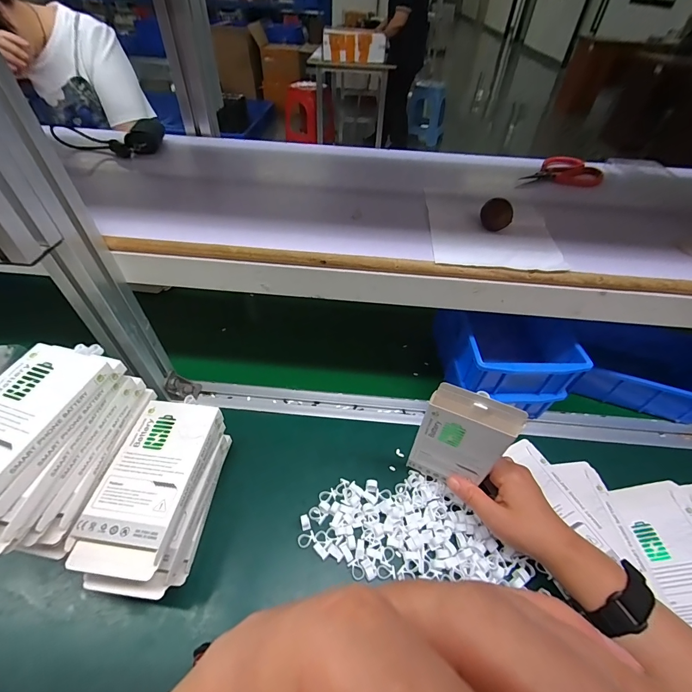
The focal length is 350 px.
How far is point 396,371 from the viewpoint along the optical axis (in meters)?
0.645

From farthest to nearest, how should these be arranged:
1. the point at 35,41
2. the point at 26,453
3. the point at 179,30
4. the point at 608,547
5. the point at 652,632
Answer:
the point at 35,41, the point at 179,30, the point at 608,547, the point at 652,632, the point at 26,453

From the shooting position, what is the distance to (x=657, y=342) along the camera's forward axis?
0.497 m

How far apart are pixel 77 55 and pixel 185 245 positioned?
0.893 meters

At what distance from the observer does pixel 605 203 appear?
20.85 inches

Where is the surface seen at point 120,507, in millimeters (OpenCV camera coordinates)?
(-193, 139, 301)

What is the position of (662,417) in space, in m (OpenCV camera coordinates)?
(0.451, 0.102, 0.497)

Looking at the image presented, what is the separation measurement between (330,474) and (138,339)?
0.275 metres

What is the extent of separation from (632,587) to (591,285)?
271mm

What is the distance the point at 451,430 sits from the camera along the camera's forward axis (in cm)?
33.1

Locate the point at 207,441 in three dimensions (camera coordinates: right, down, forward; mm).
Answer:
(-138, 96, 351)

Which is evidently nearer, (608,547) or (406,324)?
(608,547)

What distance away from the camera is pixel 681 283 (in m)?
0.332

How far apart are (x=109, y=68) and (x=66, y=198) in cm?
86.2

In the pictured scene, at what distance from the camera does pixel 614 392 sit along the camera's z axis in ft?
1.695

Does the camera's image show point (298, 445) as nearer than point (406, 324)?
Yes

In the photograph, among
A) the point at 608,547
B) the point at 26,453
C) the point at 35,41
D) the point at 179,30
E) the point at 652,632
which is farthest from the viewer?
the point at 35,41

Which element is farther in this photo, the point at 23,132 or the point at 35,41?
the point at 35,41

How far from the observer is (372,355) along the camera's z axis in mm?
665

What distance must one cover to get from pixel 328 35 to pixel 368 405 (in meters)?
2.385

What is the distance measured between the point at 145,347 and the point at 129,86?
88.2 centimetres

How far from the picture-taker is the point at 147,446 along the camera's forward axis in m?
0.339

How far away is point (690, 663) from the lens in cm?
27.0
